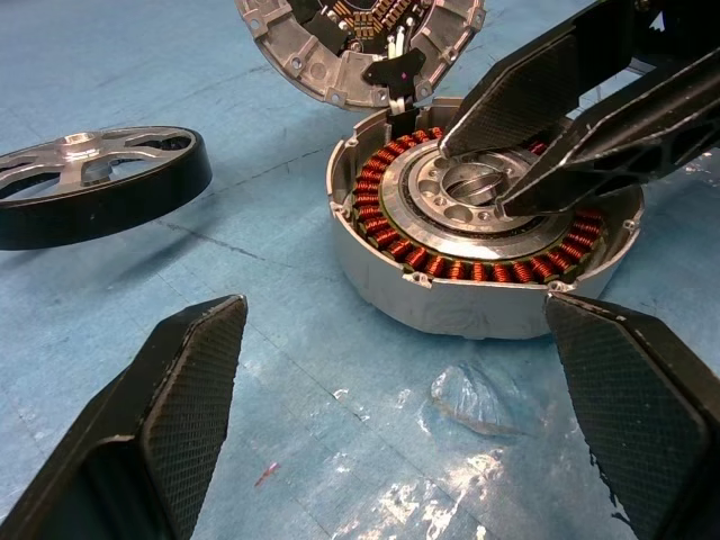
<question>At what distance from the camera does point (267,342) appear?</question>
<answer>That's 14.1 cm.</answer>
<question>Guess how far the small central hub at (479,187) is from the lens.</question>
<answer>14.4 cm from the camera.</answer>
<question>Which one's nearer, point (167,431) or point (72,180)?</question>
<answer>Point (167,431), I think.</answer>
